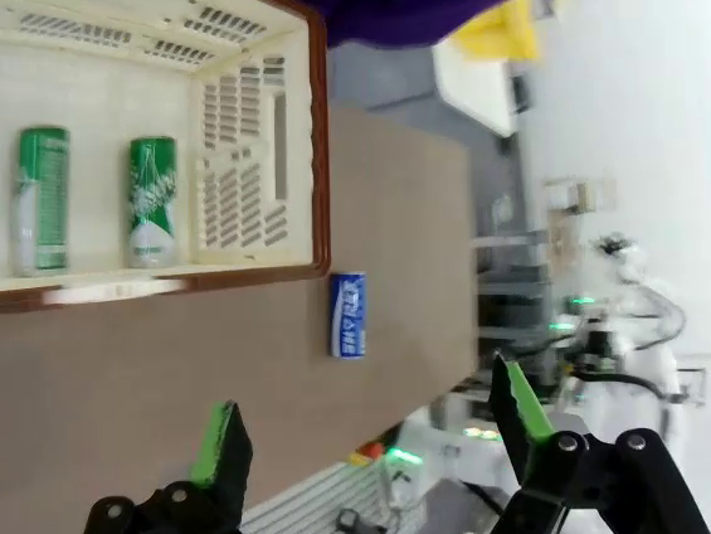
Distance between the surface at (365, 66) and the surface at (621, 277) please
Roughly 1831 millimetres in a straight line.

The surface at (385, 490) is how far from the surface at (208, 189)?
Somewhere around 873 millimetres.

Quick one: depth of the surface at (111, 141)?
I'd say 424 millimetres.

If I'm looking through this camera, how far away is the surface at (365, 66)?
Depth: 2199 millimetres.

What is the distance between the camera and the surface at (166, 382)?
That's 481 millimetres.

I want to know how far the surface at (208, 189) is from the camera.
Somewhere near 487 millimetres.

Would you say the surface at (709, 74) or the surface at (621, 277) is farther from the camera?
The surface at (709, 74) sits farther back.

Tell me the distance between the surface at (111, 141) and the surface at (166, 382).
approx 275 millimetres

